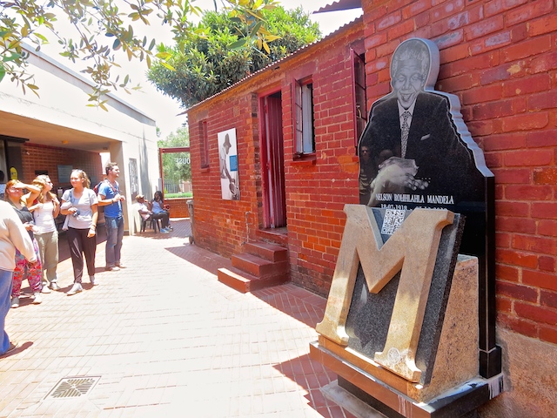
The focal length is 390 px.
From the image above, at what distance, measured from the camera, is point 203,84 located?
1348 centimetres

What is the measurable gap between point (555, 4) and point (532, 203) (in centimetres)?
102

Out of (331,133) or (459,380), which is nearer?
(459,380)

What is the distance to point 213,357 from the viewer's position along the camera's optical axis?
3.77 metres

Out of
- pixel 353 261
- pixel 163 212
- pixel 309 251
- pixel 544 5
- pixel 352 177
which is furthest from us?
pixel 163 212

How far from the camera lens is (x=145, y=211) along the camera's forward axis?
43.7 feet

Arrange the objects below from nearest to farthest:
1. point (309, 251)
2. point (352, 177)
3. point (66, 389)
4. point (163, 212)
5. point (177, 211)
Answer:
point (66, 389) → point (352, 177) → point (309, 251) → point (163, 212) → point (177, 211)

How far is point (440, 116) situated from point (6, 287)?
4234 mm

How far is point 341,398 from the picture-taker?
2857mm

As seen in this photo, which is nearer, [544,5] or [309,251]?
[544,5]

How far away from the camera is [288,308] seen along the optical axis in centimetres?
496

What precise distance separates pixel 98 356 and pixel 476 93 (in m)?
4.09

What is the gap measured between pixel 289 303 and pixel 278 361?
5.15ft

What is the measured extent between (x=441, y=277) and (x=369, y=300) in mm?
578

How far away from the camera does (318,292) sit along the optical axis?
5.37m

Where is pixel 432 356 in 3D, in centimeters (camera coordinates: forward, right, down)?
(211, 84, 80)

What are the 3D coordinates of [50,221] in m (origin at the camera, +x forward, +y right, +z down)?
(6.17, -3.63, 0.20)

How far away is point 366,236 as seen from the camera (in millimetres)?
2676

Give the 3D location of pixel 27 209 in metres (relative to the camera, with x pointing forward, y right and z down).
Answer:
(5.82, -3.77, 0.01)

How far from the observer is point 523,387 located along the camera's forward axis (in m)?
2.25

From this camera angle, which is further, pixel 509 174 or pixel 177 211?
pixel 177 211

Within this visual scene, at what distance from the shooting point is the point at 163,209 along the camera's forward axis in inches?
551

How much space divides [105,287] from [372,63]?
5599 mm
